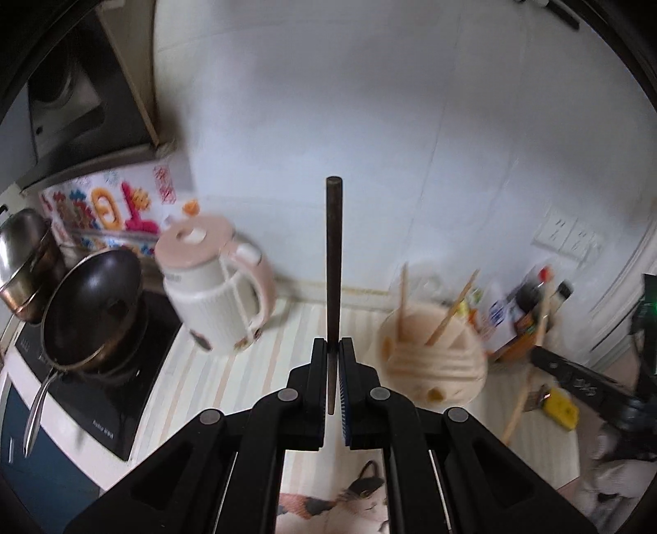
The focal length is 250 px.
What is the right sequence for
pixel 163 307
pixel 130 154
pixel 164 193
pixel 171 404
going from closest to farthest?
pixel 130 154
pixel 171 404
pixel 164 193
pixel 163 307

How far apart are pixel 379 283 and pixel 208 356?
383mm

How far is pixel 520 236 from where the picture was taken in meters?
0.386

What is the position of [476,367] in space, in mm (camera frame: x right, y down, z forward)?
(174, 106, 254)

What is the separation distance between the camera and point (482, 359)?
26.2 centimetres

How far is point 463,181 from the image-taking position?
0.339m

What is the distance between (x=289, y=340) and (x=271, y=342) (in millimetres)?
37

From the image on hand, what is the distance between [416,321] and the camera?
0.310m

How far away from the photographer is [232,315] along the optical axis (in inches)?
15.39

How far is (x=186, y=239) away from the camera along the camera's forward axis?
12.86 inches

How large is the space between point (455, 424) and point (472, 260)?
0.463m

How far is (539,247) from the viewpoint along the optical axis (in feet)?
1.285

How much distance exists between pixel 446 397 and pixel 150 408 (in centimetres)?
49.7

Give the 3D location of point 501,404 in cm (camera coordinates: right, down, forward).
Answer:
(36.7, 27.1, 40.5)

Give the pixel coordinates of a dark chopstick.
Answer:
(333, 255)

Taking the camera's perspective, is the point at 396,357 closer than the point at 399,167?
Yes

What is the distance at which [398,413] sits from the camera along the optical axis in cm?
6.7

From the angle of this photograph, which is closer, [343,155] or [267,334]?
[343,155]
